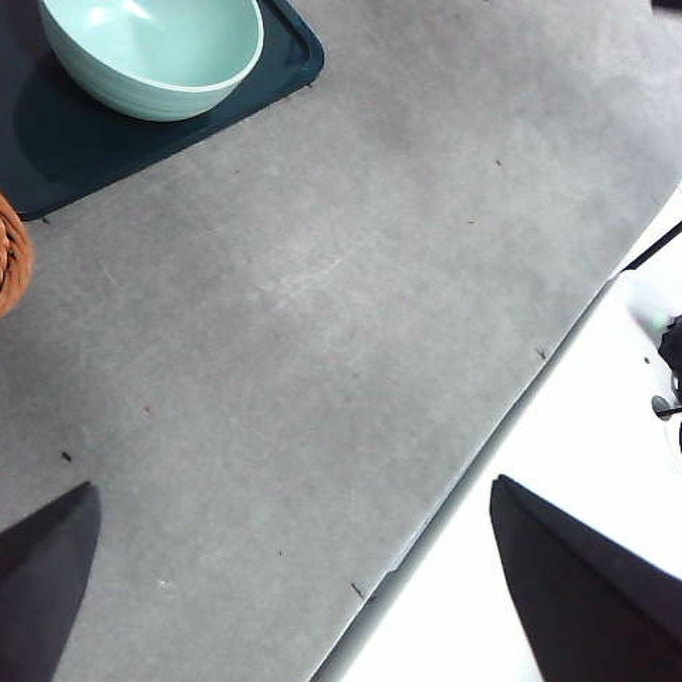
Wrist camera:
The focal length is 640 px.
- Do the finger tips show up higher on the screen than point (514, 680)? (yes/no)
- Yes
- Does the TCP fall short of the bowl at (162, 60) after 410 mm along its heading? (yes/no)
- No
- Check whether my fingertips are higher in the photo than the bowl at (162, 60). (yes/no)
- No
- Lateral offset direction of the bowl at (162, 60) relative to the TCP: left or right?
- Left
